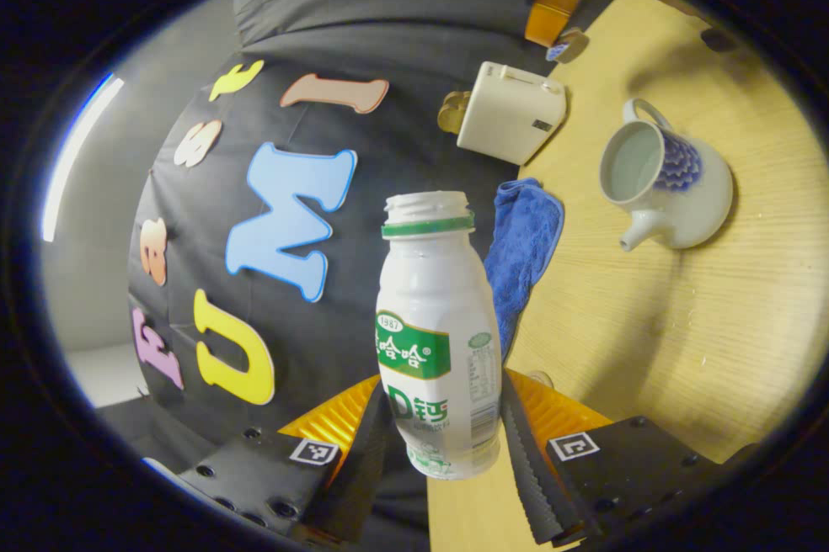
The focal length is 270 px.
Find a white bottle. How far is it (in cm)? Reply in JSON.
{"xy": [436, 337], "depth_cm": 9.6}
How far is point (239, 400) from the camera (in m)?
0.514
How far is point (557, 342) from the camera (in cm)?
27.8
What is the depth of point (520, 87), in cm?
36.3
